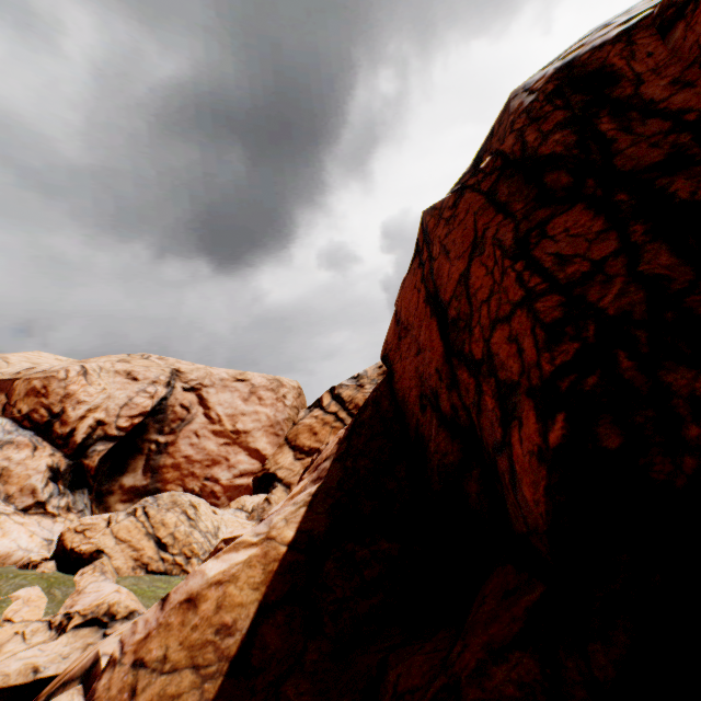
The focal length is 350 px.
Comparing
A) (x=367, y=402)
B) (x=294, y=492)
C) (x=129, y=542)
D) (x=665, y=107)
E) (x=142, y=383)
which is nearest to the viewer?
(x=665, y=107)

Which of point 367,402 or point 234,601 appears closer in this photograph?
point 234,601

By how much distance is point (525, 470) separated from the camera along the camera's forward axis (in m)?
5.62

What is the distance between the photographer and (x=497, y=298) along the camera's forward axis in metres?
7.23

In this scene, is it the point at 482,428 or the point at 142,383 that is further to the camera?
the point at 142,383

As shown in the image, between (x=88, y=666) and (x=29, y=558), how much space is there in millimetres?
15813

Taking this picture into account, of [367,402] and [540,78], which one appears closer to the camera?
[540,78]

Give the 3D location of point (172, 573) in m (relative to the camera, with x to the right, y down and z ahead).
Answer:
(-10.37, 12.99, 20.42)

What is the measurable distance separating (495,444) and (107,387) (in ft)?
121

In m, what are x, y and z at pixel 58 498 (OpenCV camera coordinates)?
(-22.90, 11.64, 27.50)

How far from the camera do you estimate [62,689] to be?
34.0 feet

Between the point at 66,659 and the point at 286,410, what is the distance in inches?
1167

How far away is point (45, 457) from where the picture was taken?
92.5 ft

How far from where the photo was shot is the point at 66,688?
10344 mm

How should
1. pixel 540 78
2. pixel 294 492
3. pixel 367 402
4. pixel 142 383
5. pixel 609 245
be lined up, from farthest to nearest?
pixel 142 383 > pixel 294 492 > pixel 367 402 > pixel 540 78 > pixel 609 245

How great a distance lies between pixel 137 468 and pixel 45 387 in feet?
34.4

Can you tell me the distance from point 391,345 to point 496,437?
757 centimetres

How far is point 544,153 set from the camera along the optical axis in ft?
24.9

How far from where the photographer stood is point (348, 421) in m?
37.1

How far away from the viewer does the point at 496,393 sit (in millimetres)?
6879

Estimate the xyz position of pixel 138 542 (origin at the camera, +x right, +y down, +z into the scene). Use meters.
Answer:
(-12.83, 11.64, 21.22)

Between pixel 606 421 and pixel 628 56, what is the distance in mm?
8008

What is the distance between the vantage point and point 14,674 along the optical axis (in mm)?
11875
